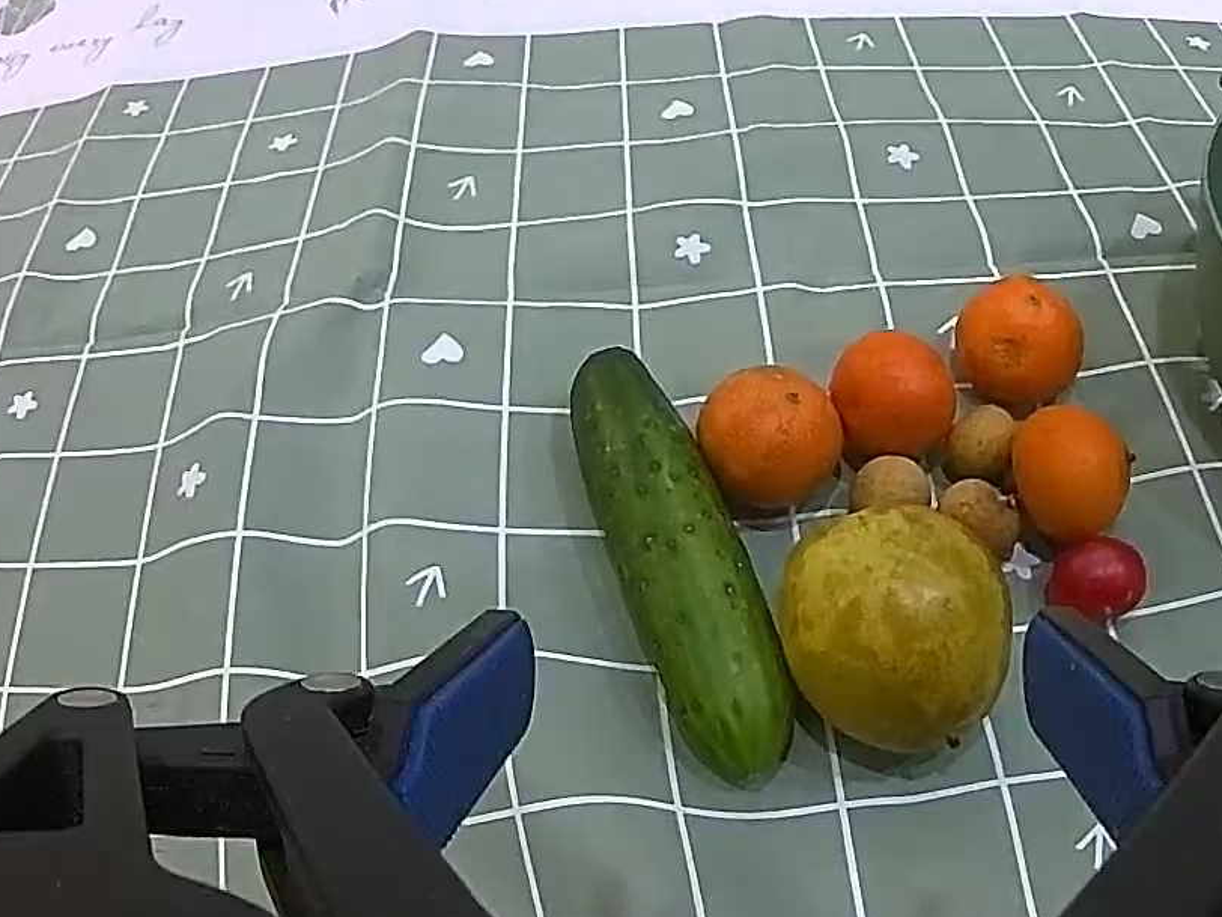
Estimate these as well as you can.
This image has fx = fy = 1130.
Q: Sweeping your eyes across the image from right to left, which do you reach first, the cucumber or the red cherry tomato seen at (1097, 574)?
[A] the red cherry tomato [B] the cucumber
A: [A] the red cherry tomato
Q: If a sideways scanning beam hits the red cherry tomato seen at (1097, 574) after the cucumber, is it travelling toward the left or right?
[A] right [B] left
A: [A] right
